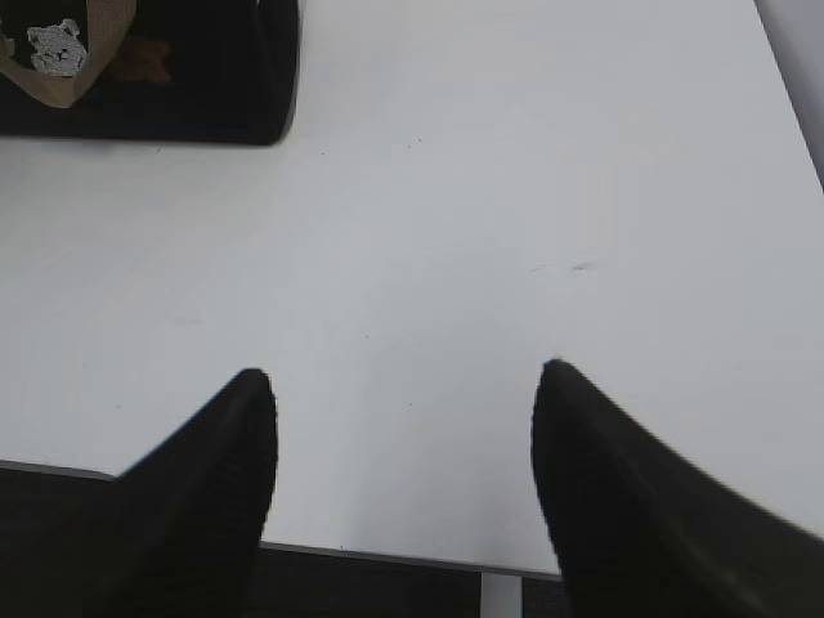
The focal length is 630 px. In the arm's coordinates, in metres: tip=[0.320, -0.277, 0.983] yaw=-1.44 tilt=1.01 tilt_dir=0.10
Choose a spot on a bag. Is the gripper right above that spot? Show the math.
Bag: pixel (93, 67)
Spot straight below the gripper: (382, 595)
Gap right in the image ≈ -0.171 m
Gap up in the image ≈ 0.266 m
Image right, in the arm's axes = (cos(yaw), sin(yaw)) = (cos(-1.44), sin(-1.44)) = (0.130, -0.991)
Image up, in the arm's axes = (-sin(yaw), cos(yaw)) = (0.991, 0.130)
Move = gap right × image right + gap up × image up = -0.171 × (0.130, -0.991) + 0.266 × (0.991, 0.130) = (0.241, 0.204) m
New position = tip + move = (0.320, -0.277) + (0.241, 0.204) = (0.561, -0.073) m
Length of the move = √(0.241² + 0.204²) = 0.316 m
Lined up (within 0.02 m)? 0.316 ≥ 0.02, so no
